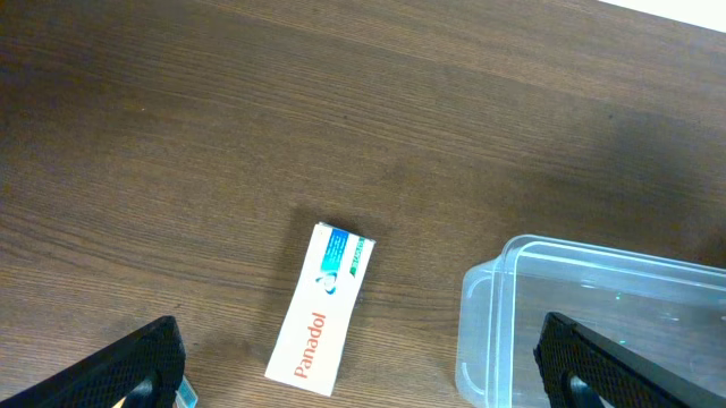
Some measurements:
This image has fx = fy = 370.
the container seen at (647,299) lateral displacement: right: 0.274 metres
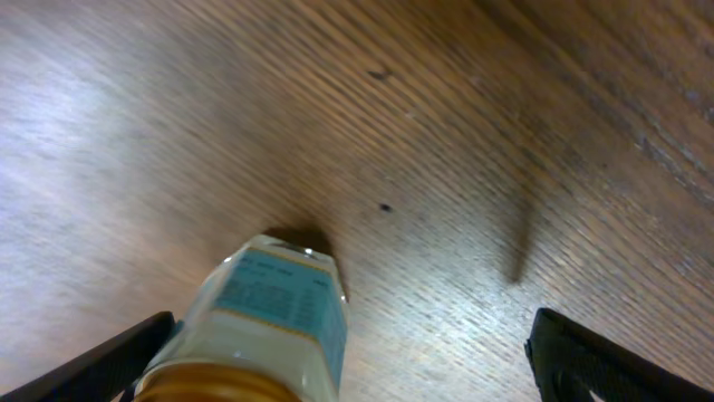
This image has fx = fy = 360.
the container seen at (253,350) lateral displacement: left: 0.020 metres
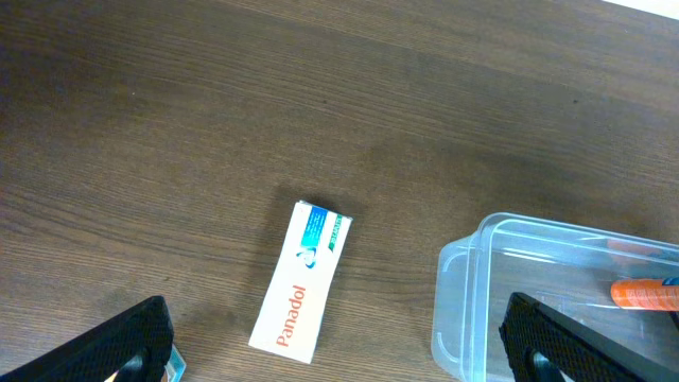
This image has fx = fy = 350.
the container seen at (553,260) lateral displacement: right: 0.215 metres
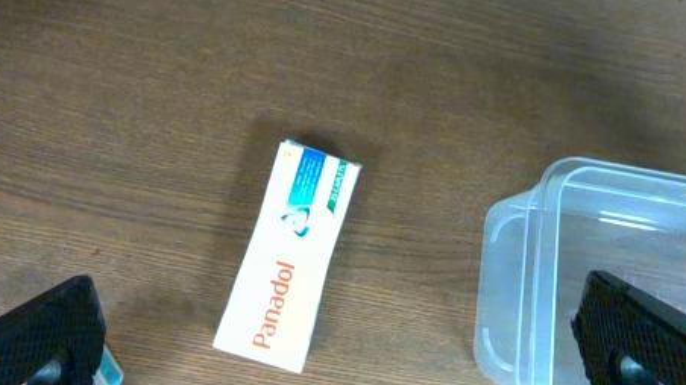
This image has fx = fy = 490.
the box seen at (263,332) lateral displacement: left: 0.044 metres
